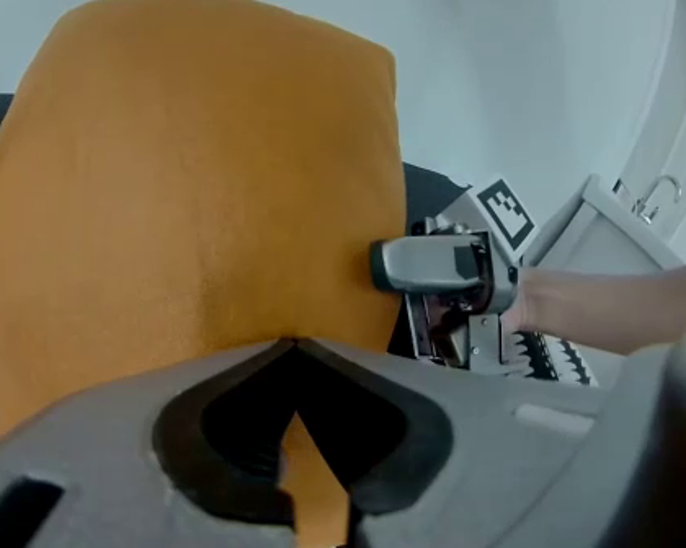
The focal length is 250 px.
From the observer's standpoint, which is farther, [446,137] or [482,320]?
[446,137]

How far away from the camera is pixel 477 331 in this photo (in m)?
0.19

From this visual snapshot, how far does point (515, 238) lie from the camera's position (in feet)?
0.61

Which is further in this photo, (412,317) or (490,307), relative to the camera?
(412,317)

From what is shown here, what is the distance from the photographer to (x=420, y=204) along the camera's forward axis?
0.36 m

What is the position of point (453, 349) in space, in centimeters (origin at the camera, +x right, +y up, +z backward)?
(8.7, -6.1, -19.6)

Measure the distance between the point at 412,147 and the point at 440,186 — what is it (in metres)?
0.08

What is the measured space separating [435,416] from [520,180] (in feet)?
1.87

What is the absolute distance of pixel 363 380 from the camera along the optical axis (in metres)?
0.08

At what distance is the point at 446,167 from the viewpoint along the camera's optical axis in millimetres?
385

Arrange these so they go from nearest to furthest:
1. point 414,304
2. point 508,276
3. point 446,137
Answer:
point 508,276 < point 414,304 < point 446,137

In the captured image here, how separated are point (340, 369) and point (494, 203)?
0.19 m

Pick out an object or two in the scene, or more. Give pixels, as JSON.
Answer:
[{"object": "pillow", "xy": [196, 199]}]

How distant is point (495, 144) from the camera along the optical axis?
1.243 feet

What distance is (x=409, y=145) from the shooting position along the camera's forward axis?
342 millimetres

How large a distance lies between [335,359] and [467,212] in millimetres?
166

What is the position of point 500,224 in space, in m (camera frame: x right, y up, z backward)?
(0.128, 0.035, -0.185)

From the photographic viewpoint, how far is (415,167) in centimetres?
35.4
